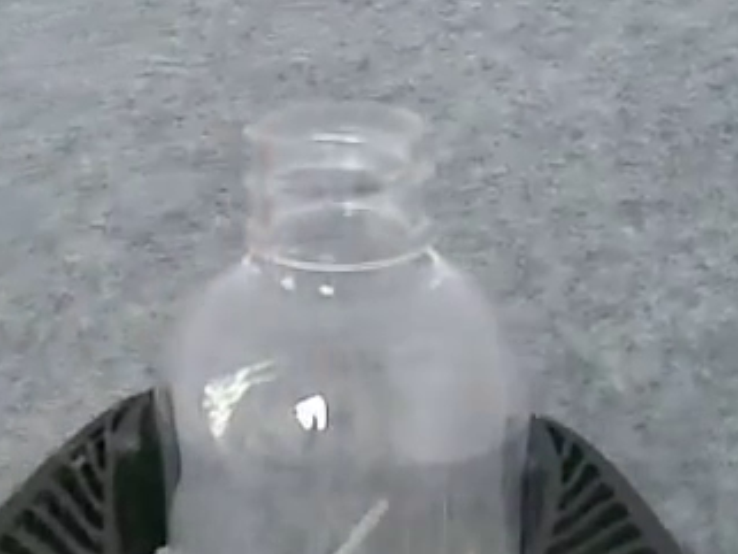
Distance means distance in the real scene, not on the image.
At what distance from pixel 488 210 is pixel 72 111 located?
0.498 feet

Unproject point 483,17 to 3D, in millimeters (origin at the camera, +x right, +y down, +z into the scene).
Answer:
(43, -98, 386)

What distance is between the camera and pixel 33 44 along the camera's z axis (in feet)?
1.275

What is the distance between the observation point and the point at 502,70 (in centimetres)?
36.6

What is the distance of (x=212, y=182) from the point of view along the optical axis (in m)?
0.337

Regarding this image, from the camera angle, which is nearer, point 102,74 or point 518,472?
point 518,472

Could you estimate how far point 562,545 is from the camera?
10.6 centimetres

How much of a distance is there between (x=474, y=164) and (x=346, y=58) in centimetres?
7.0

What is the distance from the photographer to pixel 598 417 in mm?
276

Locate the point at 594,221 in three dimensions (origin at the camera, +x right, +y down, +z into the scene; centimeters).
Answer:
(6.9, -1.7, 31.8)

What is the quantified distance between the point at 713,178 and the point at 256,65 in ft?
0.536

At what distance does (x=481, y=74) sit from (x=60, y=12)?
0.167 meters

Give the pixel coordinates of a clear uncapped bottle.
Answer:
(334, 327)

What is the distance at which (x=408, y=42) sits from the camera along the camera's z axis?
377 millimetres

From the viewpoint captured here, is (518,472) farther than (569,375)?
No

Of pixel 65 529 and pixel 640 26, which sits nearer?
pixel 65 529

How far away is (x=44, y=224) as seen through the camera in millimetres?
329

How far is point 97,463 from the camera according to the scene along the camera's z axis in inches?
4.54
